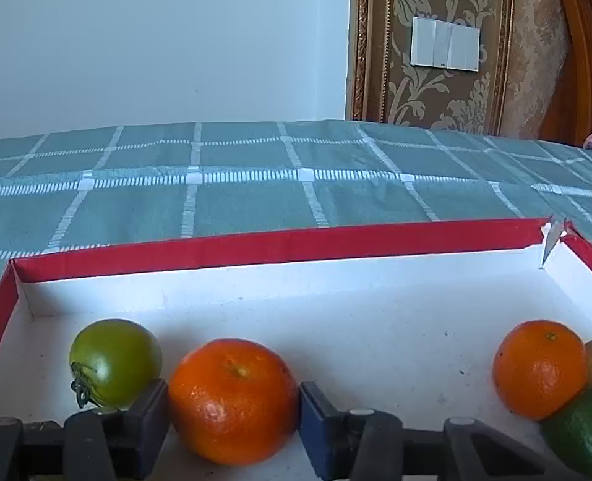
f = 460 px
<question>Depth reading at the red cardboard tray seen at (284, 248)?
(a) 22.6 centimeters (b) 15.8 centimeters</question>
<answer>a</answer>
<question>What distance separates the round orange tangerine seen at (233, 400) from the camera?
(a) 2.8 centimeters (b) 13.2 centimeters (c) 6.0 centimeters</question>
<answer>b</answer>
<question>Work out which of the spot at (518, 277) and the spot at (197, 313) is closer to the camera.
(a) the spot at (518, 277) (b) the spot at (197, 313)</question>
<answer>b</answer>
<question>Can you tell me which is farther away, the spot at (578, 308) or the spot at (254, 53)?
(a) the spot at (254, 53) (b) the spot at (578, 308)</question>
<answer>a</answer>
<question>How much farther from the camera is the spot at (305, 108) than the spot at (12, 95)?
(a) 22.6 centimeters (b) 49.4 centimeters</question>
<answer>a</answer>
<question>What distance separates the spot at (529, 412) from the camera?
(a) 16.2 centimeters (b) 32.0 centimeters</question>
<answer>a</answer>
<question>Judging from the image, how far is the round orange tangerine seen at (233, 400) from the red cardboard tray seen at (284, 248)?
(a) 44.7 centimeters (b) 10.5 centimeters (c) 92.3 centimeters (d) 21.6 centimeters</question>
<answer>b</answer>
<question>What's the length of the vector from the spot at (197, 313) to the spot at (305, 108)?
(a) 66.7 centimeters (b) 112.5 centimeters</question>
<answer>a</answer>
